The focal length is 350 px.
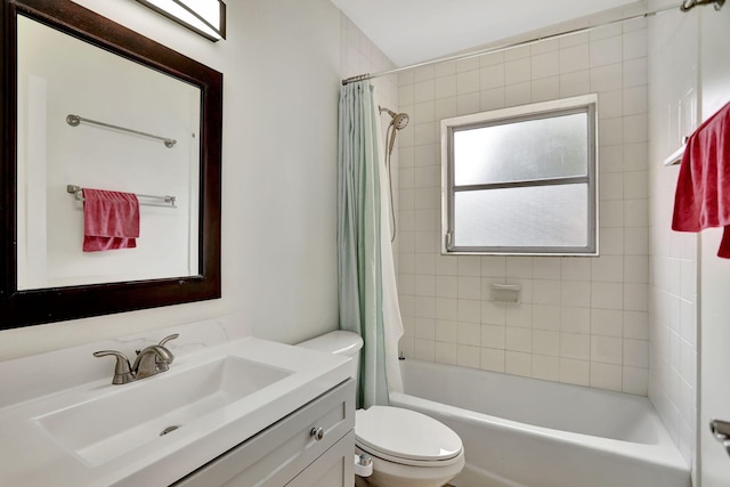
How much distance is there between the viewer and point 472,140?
2.53 meters

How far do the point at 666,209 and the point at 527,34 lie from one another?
1.42 m

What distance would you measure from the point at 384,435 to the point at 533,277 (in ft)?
4.60

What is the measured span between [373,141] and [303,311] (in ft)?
3.22

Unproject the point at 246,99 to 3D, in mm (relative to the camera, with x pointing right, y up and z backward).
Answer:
(-484, 589, -1418)

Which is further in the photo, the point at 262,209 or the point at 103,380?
the point at 262,209

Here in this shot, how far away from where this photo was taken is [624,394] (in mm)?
2006

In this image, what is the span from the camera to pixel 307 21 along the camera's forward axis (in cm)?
176

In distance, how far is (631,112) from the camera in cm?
198

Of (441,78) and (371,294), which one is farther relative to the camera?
(441,78)

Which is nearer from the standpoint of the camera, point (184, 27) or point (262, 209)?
point (184, 27)

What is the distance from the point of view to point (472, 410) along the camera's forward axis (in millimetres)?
2350

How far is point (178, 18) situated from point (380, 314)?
5.02 ft

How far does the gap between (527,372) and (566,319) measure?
1.41 feet

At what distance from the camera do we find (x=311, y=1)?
5.90 feet

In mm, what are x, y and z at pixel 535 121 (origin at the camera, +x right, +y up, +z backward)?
(1144, 819, -2320)

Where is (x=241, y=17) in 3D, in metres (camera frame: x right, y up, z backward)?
(-0.50, 0.91, -1.39)

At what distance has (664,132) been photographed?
5.42 feet

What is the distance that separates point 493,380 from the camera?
7.61ft

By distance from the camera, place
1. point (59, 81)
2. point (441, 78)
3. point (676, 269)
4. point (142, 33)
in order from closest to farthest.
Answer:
1. point (59, 81)
2. point (142, 33)
3. point (676, 269)
4. point (441, 78)

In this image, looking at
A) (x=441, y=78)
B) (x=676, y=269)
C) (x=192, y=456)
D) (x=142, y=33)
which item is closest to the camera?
(x=192, y=456)

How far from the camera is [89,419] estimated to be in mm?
835

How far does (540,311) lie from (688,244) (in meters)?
0.99
